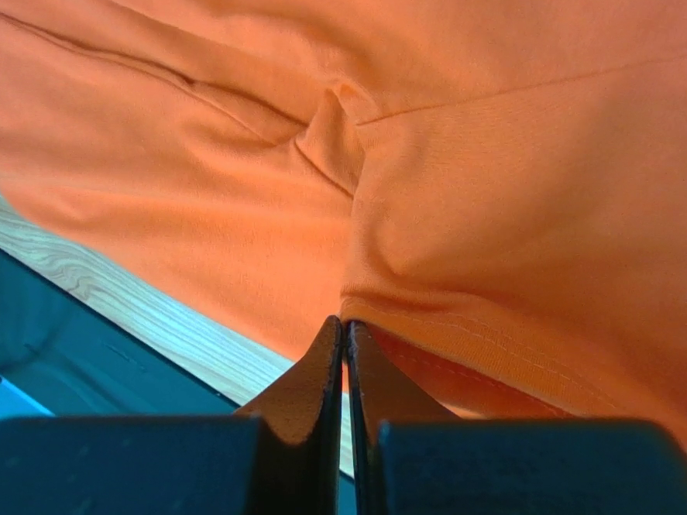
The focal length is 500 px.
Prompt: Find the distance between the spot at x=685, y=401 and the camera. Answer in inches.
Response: 6.0 in.

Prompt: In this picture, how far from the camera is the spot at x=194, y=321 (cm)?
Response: 24.8 cm.

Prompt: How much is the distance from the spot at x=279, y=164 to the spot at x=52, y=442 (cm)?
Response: 14.2 cm.

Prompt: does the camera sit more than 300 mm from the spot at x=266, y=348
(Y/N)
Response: N.

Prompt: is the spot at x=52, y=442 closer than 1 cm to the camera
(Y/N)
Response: N.

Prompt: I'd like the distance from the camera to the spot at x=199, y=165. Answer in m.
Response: 0.186 m.

